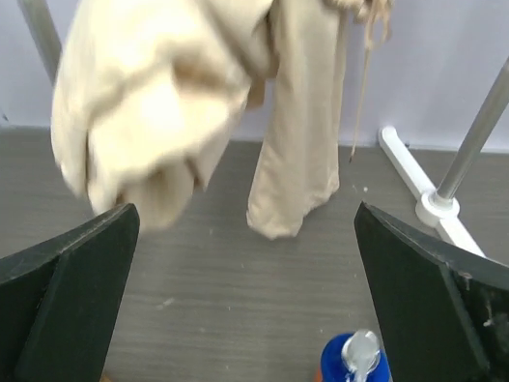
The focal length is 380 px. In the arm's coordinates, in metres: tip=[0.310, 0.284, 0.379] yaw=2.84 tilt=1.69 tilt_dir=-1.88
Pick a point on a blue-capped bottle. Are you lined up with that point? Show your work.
Blue-capped bottle: at (353, 368)
Spot straight below the gripper: below the image
Gap right in the image ~ 0.065 m
Gap up in the image ~ 0.003 m
Image right, in the arm's axes = (cos(yaw), sin(yaw)) = (cos(2.84), sin(2.84)) = (-0.955, 0.297)
Image up, in the arm's axes = (-sin(yaw), cos(yaw)) = (-0.297, -0.955)
Move = gap right * image right + gap up * image up = 0.065 * (-0.955, 0.297) + 0.003 * (-0.297, -0.955) = (-0.063, 0.016) m
New position = tip + move = (0.310, 0.284) + (-0.063, 0.016) = (0.247, 0.300) m
Distance to move = sqrt((-0.063)**2 + 0.016**2) = 0.065 m
Lined up (within 0.02 m)? 0.065 >= 0.02, so no
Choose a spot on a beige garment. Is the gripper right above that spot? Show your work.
Beige garment: at (154, 85)
Spot straight below the gripper: below the image
Gap right in the image ~ -0.040 m
Gap up in the image ~ 0.056 m
Image right, in the arm's axes = (cos(yaw), sin(yaw)) = (cos(2.84), sin(2.84)) = (-0.955, 0.297)
Image up, in the arm's axes = (-sin(yaw), cos(yaw)) = (-0.297, -0.955)
Move = gap right * image right + gap up * image up = -0.040 * (-0.955, 0.297) + 0.056 * (-0.297, -0.955) = (0.022, -0.065) m
New position = tip + move = (0.310, 0.284) + (0.022, -0.065) = (0.332, 0.219) m
Distance to move = sqrt(0.022**2 + (-0.065)**2) = 0.069 m
Lined up (within 0.02 m)? 0.069 >= 0.02, so no
